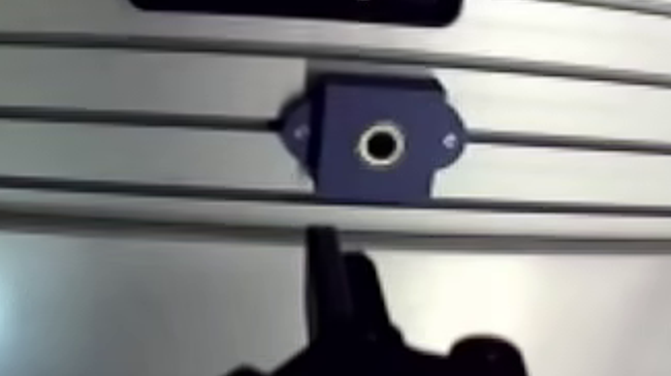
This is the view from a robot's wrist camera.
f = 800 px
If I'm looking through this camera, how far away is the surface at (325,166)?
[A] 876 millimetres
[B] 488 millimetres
[B] 488 millimetres
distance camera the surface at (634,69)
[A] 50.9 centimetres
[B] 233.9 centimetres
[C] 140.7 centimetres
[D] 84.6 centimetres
[A] 50.9 centimetres
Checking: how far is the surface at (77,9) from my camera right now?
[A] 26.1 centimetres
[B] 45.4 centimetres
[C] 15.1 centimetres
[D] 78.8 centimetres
[B] 45.4 centimetres
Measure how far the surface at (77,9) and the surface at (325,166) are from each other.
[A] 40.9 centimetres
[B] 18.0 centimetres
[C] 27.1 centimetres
[B] 18.0 centimetres
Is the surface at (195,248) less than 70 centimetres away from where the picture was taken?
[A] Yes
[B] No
[A] Yes
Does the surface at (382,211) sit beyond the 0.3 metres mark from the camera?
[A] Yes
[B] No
[A] Yes
